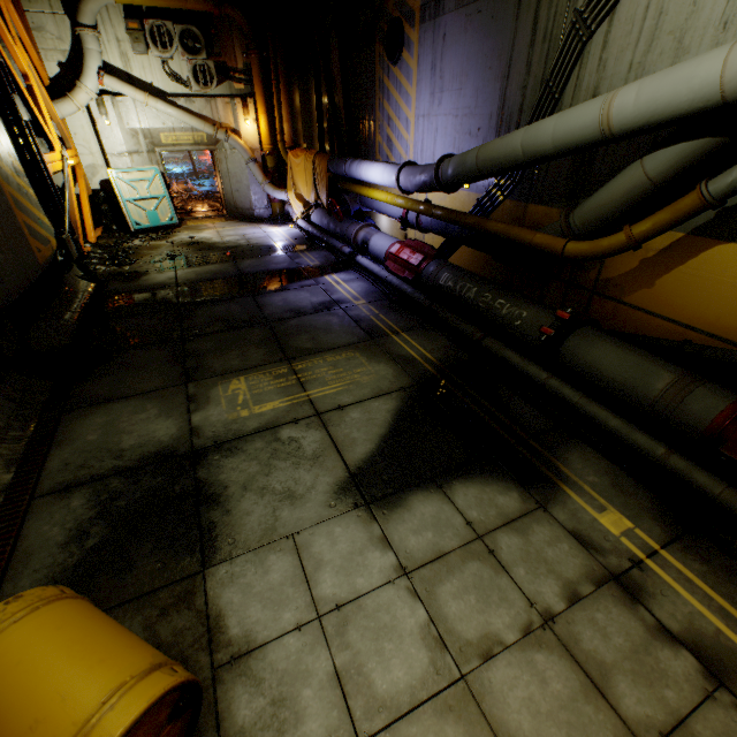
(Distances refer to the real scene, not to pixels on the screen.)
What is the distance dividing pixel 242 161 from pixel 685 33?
13.8m

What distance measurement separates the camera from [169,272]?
9.59 m

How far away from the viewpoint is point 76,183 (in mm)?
12719

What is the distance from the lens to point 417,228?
8.32m

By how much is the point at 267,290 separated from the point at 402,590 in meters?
7.01

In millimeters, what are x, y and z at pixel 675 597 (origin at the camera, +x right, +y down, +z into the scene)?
(2372, 1766, 2848)

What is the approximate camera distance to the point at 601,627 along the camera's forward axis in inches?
106

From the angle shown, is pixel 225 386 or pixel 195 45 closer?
pixel 225 386

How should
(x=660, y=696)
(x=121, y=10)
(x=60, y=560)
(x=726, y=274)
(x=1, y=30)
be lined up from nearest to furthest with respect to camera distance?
(x=660, y=696) → (x=60, y=560) → (x=726, y=274) → (x=1, y=30) → (x=121, y=10)

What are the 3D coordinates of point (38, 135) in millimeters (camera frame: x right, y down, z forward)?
(-9799, -6926, 10945)

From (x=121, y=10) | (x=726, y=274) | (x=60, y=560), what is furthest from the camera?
(x=121, y=10)

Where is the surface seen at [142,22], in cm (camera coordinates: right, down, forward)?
(-709, -1084, 1154)

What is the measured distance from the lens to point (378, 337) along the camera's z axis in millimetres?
6449

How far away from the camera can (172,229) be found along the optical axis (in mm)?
13672

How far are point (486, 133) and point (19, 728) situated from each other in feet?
28.8

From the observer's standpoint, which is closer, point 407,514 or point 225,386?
point 407,514

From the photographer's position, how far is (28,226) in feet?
22.7

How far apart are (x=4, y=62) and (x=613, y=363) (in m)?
12.9

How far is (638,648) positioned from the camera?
2.57 metres

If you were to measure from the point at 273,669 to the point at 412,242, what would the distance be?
7.98 meters

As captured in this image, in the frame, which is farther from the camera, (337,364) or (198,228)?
(198,228)

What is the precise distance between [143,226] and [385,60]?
9.61 m

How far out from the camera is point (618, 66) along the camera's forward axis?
467 centimetres
